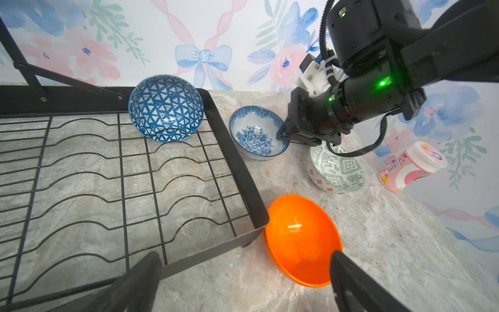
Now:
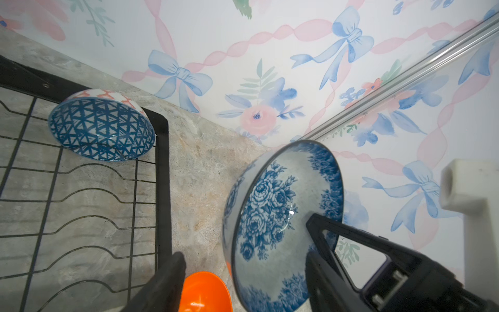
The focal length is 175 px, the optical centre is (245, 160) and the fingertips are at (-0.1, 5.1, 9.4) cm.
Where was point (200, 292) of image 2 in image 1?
[293, 214]
